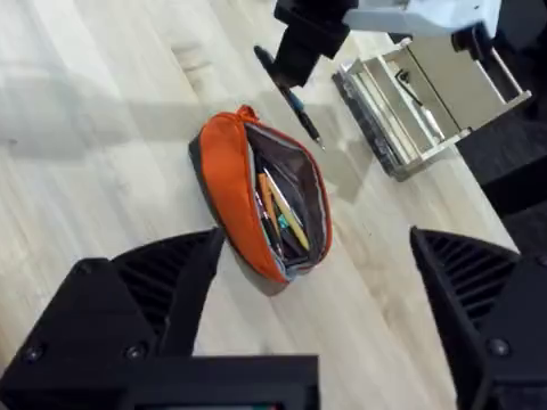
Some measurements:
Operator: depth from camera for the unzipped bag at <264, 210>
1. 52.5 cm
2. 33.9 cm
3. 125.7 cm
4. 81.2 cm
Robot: 1.
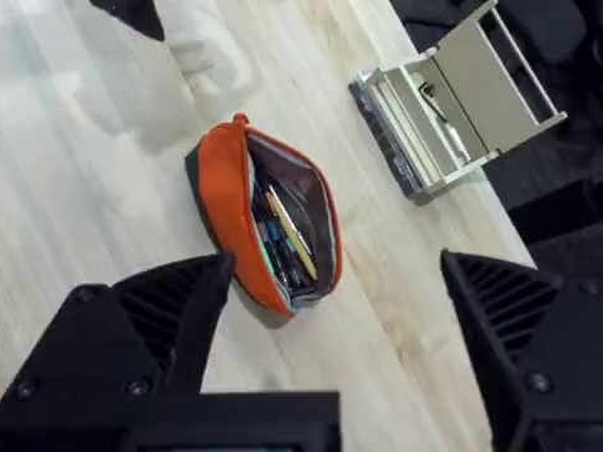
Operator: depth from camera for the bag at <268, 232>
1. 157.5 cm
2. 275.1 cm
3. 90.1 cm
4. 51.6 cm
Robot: 4.
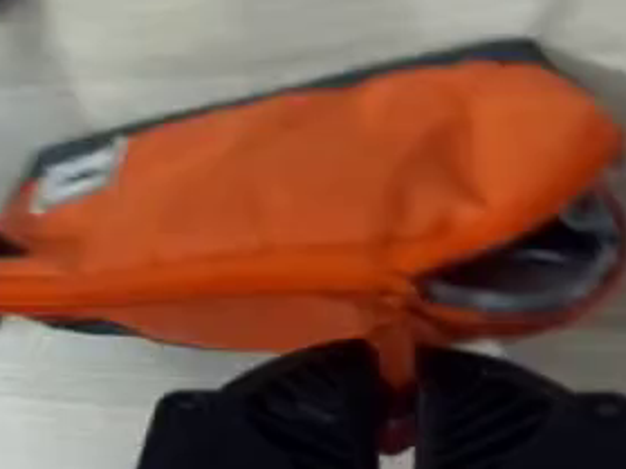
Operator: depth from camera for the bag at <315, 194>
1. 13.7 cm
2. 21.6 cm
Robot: 2.
